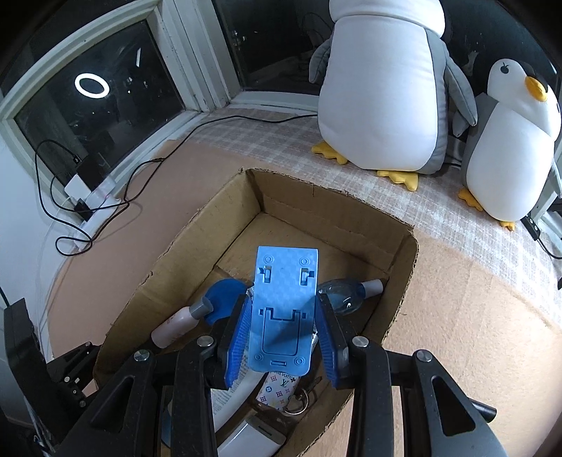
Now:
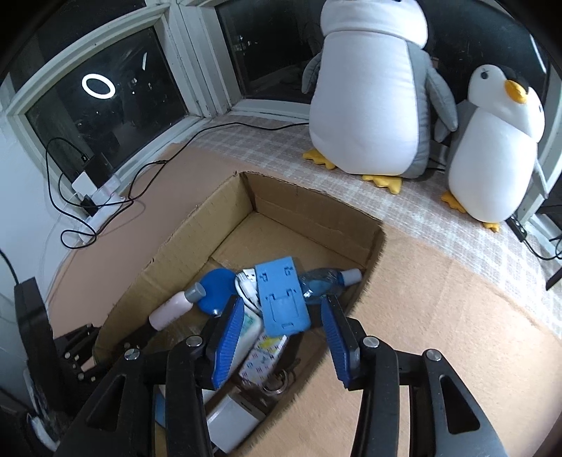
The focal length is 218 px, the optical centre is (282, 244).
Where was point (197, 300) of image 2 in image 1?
[204, 315]
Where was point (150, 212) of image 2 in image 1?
[148, 214]
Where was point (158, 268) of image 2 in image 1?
[158, 281]
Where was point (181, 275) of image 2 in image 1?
[184, 285]
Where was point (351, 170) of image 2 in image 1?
[365, 165]
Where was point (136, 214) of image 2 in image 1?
[133, 217]
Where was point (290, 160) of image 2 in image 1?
[298, 154]
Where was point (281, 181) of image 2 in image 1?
[295, 179]
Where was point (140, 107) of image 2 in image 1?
[134, 103]
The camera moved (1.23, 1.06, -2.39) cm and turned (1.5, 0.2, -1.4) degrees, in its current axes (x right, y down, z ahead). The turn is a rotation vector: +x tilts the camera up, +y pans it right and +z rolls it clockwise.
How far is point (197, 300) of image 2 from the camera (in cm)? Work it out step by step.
Same point in image 1: (204, 315)
Lens distortion: too large to triangulate
Depth: about 19.6 cm
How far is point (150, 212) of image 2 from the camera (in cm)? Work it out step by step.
Same point in image 1: (148, 214)
Lens distortion: too large to triangulate
Depth: about 32.2 cm
